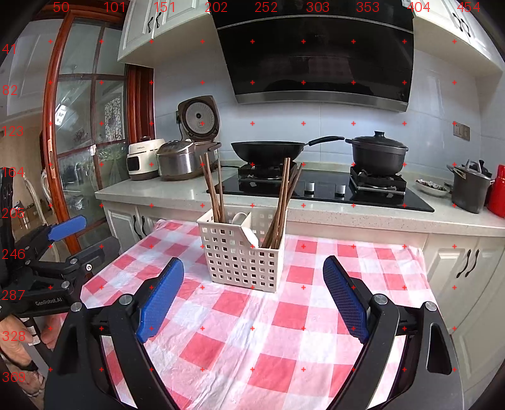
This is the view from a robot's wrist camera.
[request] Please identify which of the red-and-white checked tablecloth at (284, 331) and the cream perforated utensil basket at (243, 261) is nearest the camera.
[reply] red-and-white checked tablecloth
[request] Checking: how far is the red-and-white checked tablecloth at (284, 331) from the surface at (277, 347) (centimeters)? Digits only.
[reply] 3.4
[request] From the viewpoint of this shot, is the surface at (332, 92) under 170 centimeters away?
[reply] yes
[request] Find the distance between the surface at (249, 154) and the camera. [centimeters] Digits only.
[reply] 73.6
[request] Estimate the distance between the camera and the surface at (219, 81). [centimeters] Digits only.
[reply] 100.4
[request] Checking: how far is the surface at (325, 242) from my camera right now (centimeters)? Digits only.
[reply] 51.6
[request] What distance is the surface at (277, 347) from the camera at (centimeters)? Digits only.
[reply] 24.4
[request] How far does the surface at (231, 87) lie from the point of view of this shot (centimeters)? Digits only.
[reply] 100.1
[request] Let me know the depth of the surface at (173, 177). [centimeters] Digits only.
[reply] 88.4
